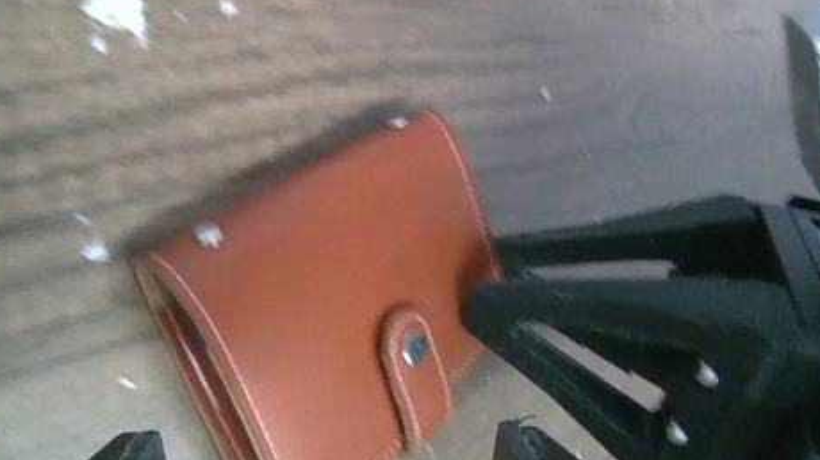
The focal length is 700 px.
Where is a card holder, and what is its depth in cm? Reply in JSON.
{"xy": [305, 307], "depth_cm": 16.8}
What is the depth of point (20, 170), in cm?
14.7
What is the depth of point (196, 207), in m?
0.173
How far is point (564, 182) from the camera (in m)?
0.279
